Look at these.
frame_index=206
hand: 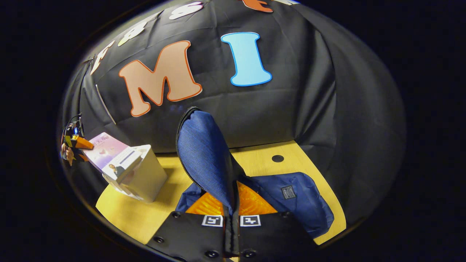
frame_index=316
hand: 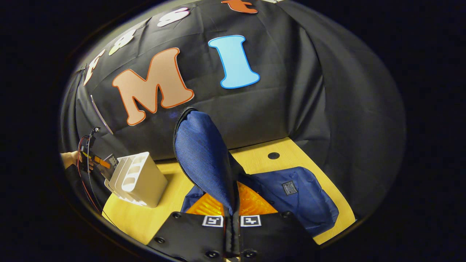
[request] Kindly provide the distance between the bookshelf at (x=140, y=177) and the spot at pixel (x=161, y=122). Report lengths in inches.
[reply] 12.5 inches
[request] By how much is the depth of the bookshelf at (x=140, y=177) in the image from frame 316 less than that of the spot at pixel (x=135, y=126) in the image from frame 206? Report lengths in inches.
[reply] 6.6 inches
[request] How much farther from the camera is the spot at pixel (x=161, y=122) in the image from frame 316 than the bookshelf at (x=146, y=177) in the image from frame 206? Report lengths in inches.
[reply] 5.1 inches
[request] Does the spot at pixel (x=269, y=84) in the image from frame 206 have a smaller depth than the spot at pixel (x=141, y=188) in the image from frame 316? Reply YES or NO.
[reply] NO
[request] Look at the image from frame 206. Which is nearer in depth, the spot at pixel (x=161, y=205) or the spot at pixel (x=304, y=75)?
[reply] The spot at pixel (x=161, y=205)
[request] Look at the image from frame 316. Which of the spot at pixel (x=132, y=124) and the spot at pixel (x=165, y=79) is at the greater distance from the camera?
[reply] The spot at pixel (x=132, y=124)
